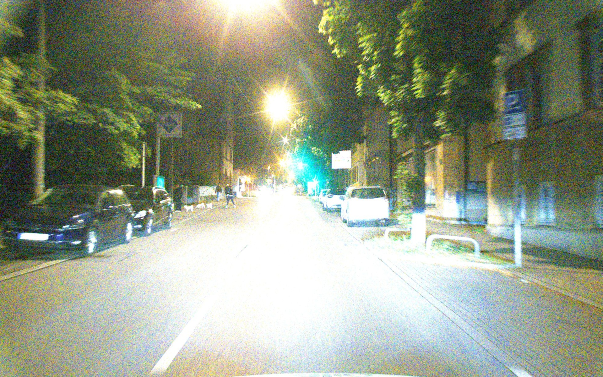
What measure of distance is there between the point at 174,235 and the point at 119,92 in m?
5.50

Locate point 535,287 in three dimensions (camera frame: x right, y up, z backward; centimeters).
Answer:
(348, -148, -771)

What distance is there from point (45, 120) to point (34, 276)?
8.71 metres

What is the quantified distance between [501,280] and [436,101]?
4.63 metres

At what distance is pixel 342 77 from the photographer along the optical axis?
133ft

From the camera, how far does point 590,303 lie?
261 inches

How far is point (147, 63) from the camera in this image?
19.0 m

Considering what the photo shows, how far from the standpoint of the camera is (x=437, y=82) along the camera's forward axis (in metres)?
10.5

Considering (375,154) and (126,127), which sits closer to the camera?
(126,127)

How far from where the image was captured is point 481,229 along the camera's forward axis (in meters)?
16.7

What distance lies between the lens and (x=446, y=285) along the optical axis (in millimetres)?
8061

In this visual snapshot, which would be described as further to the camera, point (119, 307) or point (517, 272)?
point (517, 272)

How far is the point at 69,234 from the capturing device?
1044 cm

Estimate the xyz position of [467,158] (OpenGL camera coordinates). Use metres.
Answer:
(6.65, 1.08, -20.88)

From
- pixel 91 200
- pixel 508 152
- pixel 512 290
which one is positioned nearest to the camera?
pixel 512 290

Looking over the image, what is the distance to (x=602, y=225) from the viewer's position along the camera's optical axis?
1038 centimetres

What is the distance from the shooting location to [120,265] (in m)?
10.0

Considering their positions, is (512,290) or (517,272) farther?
(517,272)

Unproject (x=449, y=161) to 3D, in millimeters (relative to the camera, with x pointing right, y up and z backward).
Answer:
(5878, 931, -20888)

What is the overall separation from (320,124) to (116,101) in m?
20.2

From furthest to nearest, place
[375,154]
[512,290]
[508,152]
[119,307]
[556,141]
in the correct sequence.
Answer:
1. [375,154]
2. [508,152]
3. [556,141]
4. [512,290]
5. [119,307]

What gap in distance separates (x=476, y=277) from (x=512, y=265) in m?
0.90

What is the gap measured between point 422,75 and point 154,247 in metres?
7.65
